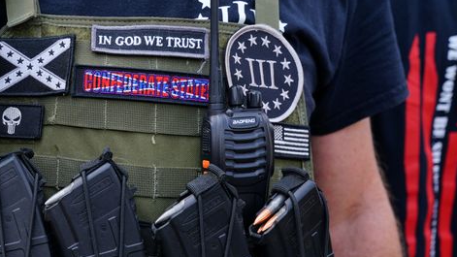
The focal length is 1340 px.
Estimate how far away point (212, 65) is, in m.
1.32
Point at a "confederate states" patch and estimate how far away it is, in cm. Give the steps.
Location: (140, 85)
Endpoints: (76, 80), (207, 90)
Span in the image = sqrt((207 - 76)**2 + (90 - 80)**2) = 131 px
Real span ~ 12.9 cm
Distance = focal length * real span / span in the image = 1340 * 12.9 / 131 = 132.0 cm
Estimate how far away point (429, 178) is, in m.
1.81
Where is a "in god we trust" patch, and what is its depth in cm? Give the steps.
Location: (150, 41)
Endpoints: (92, 38), (207, 43)
Span in the image = sqrt((207 - 92)**2 + (43 - 38)**2) = 115 px
Real span ~ 11.2 cm
Distance = focal length * real span / span in the image = 1340 * 11.2 / 115 = 130.5 cm
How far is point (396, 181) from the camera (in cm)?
180.6
